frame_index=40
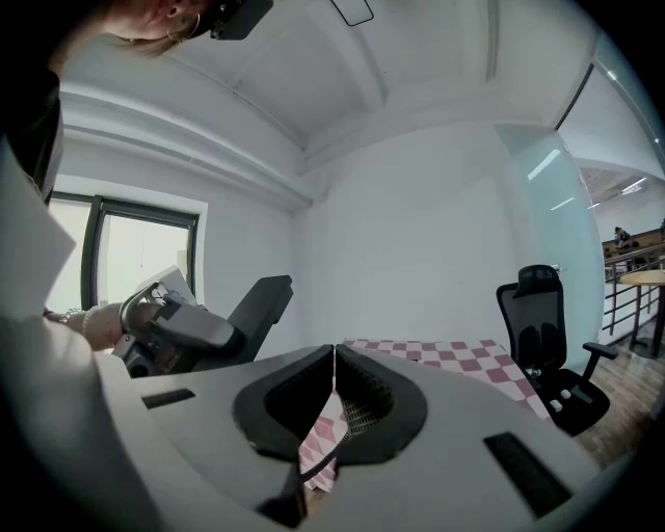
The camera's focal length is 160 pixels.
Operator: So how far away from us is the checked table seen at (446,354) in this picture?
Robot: 0.52 m
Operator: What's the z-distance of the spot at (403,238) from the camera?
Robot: 1.29 m
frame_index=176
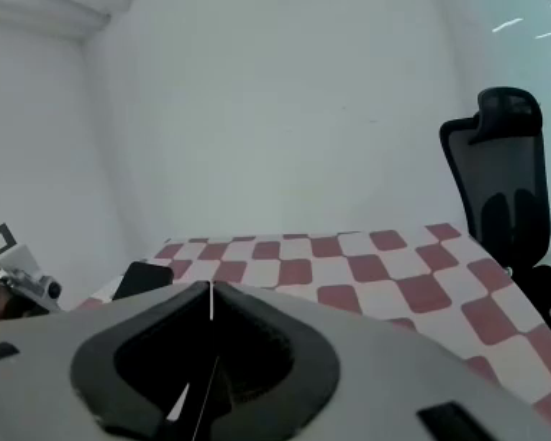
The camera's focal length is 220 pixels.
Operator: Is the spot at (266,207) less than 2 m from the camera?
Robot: yep
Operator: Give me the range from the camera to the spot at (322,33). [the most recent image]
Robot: 0.80 m
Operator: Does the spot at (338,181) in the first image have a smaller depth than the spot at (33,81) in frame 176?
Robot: nope
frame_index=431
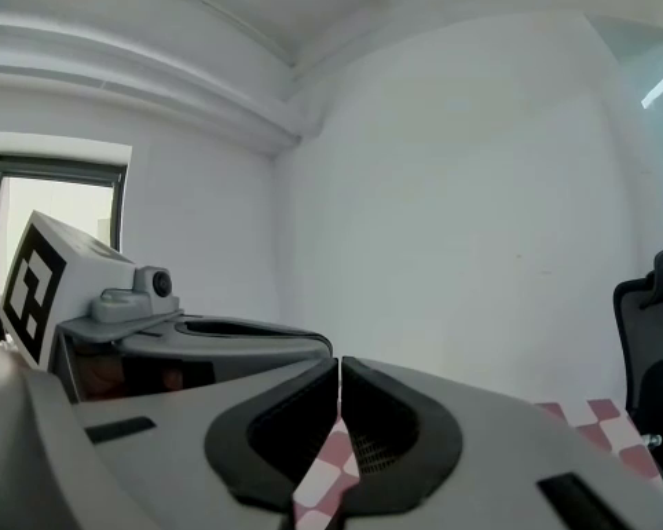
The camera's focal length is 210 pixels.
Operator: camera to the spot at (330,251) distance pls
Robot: 1.34 m
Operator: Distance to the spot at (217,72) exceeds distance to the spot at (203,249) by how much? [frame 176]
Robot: 0.33 m
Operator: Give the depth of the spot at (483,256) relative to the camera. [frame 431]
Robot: 0.83 m
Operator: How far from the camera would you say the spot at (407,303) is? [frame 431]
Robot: 1.07 m
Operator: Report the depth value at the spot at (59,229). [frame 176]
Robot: 0.93 m
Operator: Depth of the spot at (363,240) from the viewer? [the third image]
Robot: 1.20 m
